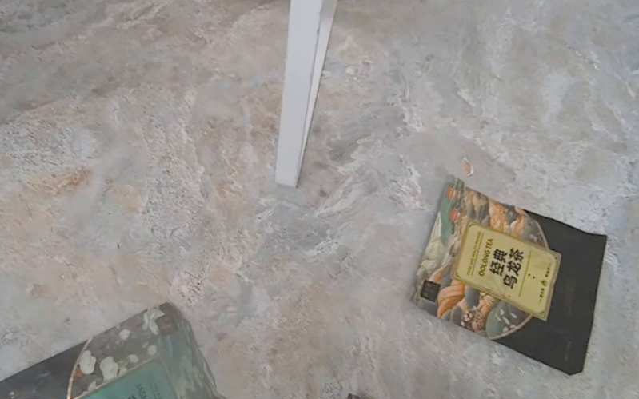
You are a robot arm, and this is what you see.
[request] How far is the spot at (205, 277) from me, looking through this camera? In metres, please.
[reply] 0.273 m
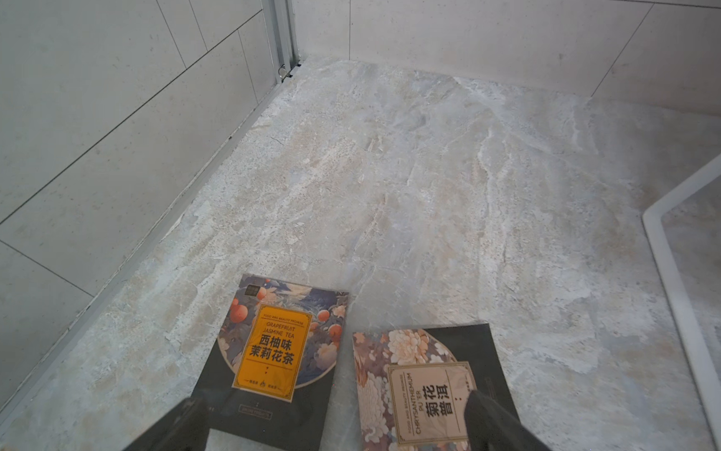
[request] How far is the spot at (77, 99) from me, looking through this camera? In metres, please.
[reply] 0.197 m
